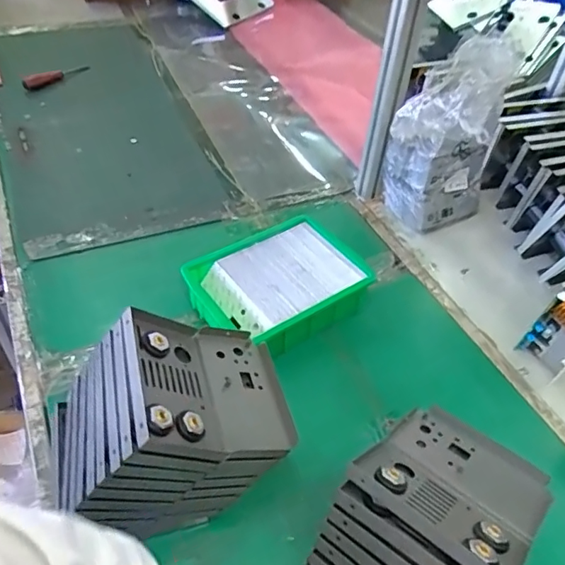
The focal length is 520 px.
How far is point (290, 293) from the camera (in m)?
0.76
